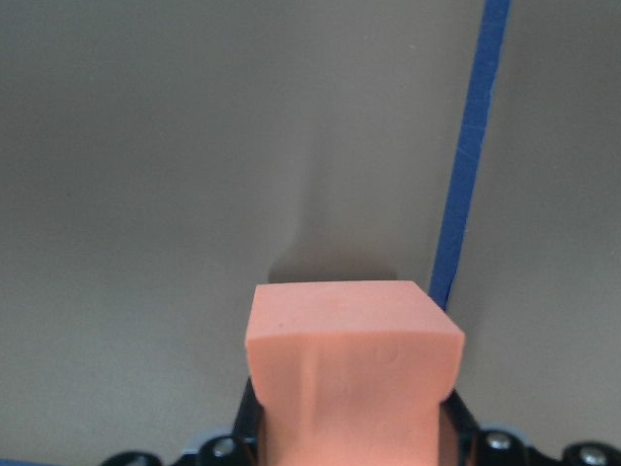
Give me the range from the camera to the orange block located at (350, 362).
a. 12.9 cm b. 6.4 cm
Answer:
a.
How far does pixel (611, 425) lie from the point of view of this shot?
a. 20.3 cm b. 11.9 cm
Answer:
a.
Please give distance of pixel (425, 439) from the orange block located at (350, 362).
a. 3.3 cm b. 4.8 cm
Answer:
a.
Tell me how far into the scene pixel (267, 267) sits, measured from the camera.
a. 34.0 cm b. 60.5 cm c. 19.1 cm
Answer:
c.
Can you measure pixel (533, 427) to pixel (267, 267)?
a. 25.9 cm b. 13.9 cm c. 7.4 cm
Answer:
b.
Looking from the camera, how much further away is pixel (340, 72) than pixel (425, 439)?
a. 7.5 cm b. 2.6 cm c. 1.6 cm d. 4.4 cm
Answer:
d.
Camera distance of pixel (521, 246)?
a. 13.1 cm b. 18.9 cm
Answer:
b.
